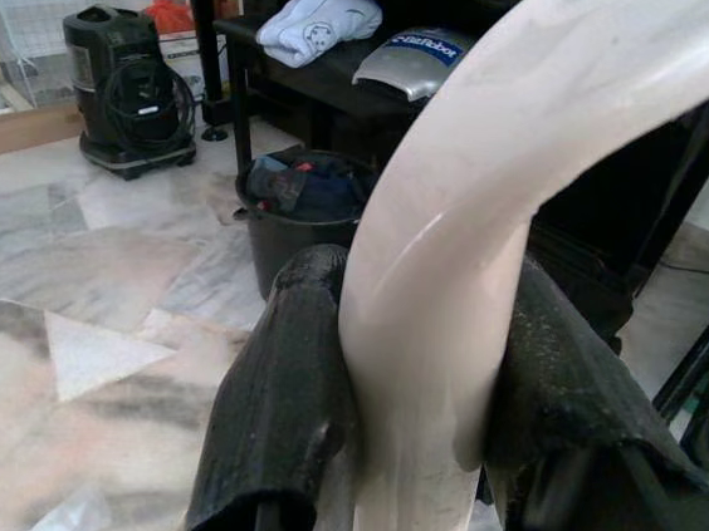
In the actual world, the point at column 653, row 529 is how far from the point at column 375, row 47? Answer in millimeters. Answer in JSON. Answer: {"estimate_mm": 1082}
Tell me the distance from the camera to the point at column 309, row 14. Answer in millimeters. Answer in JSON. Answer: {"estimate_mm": 1026}
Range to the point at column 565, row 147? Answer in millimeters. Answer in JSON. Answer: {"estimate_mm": 81}
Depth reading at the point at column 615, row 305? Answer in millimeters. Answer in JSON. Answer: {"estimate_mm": 834}
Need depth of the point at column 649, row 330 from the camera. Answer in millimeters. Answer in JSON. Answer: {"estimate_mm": 1030}
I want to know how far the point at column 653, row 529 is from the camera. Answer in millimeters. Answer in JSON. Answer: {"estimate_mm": 74}
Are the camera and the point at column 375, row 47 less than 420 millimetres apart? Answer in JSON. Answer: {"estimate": false}
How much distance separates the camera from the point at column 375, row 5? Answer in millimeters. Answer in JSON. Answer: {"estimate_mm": 1069}
